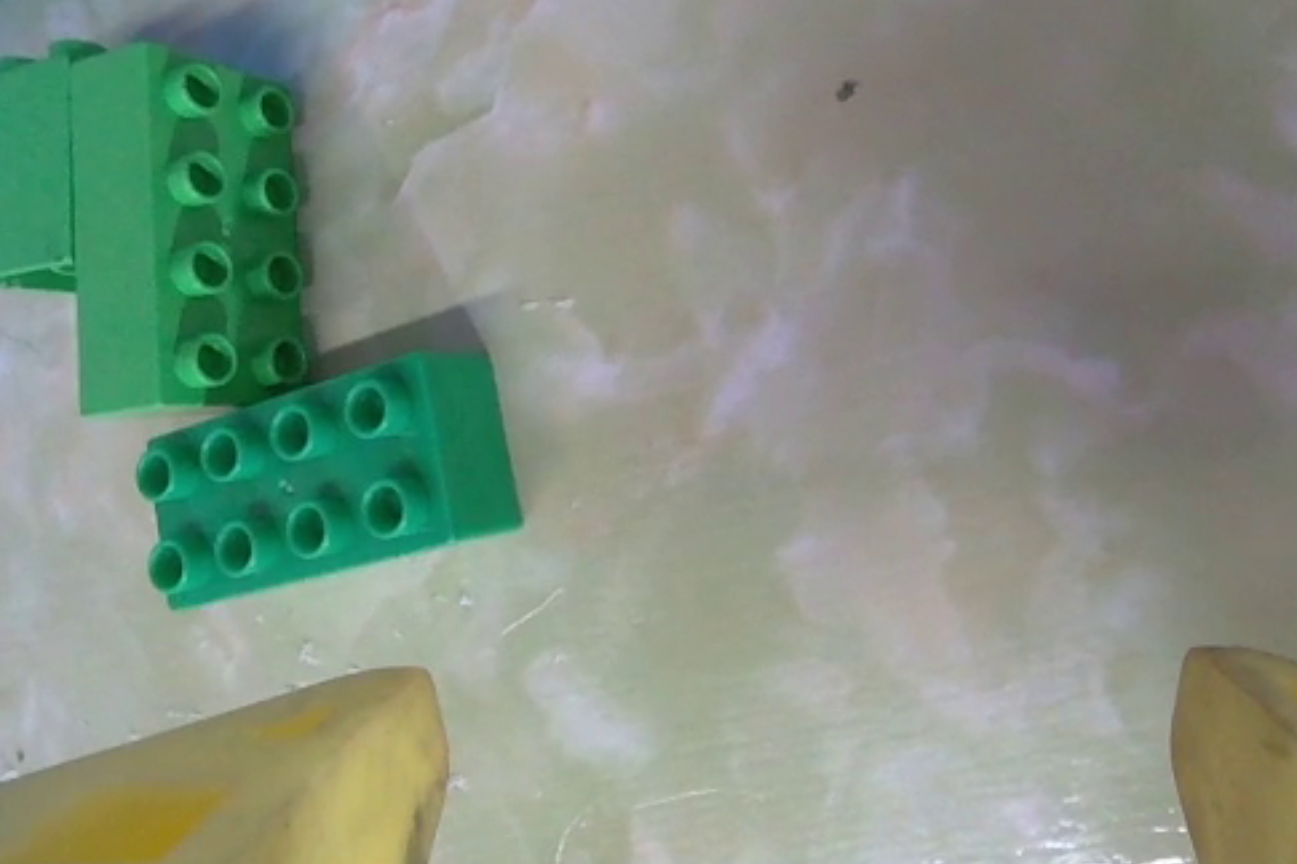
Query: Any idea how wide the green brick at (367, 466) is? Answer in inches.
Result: 1.2 inches
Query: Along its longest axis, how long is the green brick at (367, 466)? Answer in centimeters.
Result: 6.6 centimeters
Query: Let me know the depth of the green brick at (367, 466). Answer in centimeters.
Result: 17.0 centimeters
